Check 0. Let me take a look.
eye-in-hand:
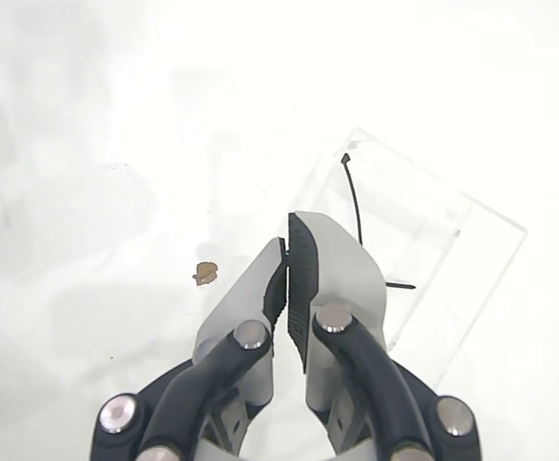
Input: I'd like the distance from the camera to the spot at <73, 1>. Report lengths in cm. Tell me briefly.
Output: Close to 16 cm.
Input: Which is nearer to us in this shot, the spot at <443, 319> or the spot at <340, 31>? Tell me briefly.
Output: The spot at <340, 31> sits closer.
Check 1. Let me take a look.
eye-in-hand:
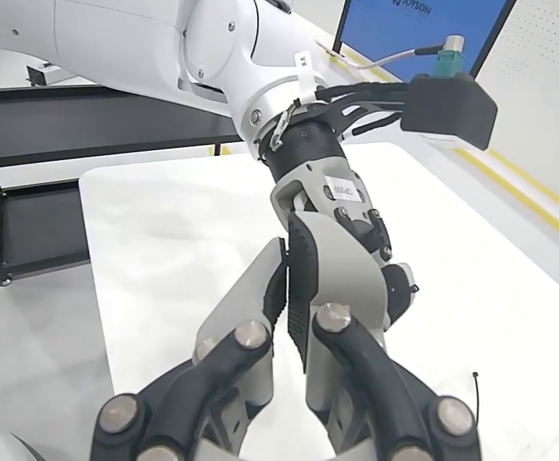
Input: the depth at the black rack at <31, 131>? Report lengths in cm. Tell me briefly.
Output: I'd say 79 cm.
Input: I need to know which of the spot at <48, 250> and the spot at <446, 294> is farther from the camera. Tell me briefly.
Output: It would be the spot at <48, 250>.
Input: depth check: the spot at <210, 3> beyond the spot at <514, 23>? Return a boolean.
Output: false
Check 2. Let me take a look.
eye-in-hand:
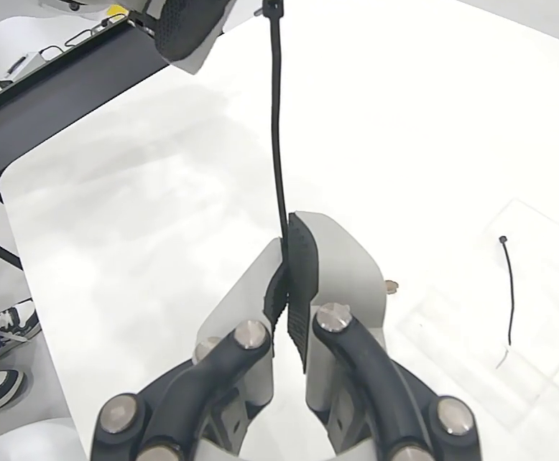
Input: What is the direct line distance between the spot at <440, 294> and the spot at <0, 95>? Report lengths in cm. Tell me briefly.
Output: I get 108 cm.
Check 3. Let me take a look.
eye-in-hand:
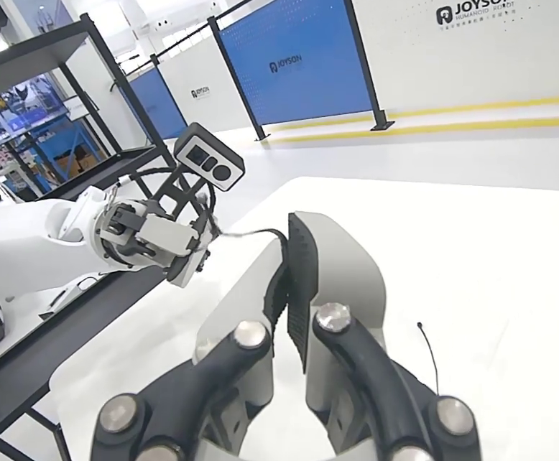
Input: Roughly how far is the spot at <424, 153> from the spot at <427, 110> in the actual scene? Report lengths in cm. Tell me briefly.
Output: Straight line: 32 cm.
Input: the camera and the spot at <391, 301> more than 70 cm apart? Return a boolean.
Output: false
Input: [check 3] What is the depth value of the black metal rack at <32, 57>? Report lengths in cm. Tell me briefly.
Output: It's about 84 cm away.
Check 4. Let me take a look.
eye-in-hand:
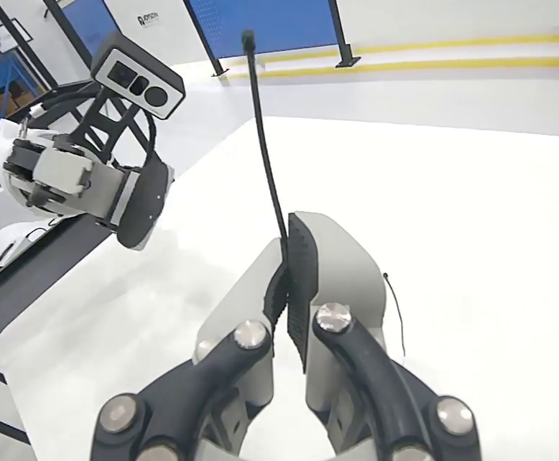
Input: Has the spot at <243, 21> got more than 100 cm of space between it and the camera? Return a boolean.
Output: true
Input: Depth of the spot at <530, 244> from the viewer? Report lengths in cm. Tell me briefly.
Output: The spot at <530, 244> sits about 30 cm away.
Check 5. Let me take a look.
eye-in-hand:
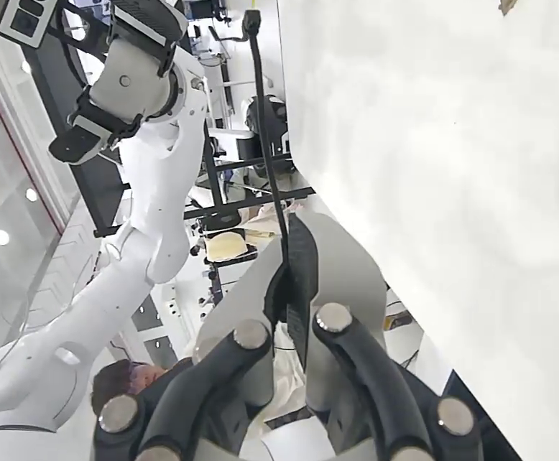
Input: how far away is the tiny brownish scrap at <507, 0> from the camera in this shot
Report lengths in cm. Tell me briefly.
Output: Close to 14 cm.
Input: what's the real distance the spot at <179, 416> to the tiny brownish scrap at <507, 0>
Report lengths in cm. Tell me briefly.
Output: It's about 20 cm.
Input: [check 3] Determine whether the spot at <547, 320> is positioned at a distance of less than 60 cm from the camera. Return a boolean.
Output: true
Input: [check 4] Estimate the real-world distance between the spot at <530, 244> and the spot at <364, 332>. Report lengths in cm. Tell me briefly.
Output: That's roughly 31 cm.
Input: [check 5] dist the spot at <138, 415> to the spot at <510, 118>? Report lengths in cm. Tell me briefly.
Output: Roughly 19 cm in a straight line.
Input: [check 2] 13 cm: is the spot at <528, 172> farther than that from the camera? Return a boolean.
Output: true
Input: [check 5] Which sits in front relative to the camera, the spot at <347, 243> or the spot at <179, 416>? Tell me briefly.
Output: That would be the spot at <179, 416>.
